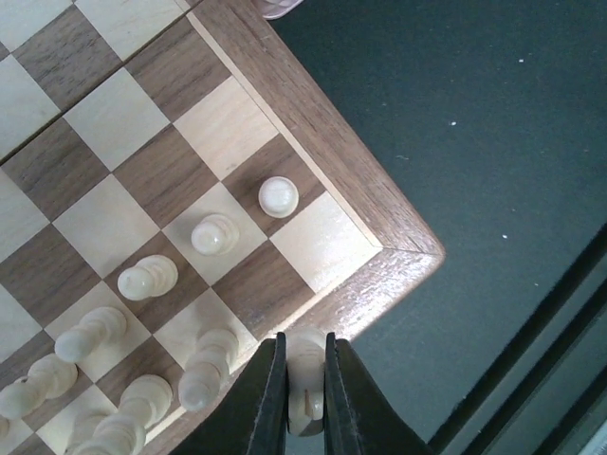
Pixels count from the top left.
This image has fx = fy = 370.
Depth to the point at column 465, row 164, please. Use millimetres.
178 mm
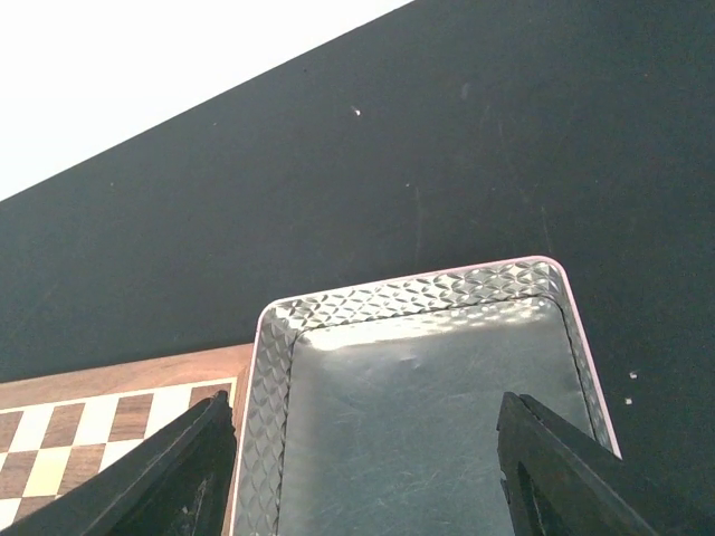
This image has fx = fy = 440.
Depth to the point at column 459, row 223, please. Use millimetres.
303 mm
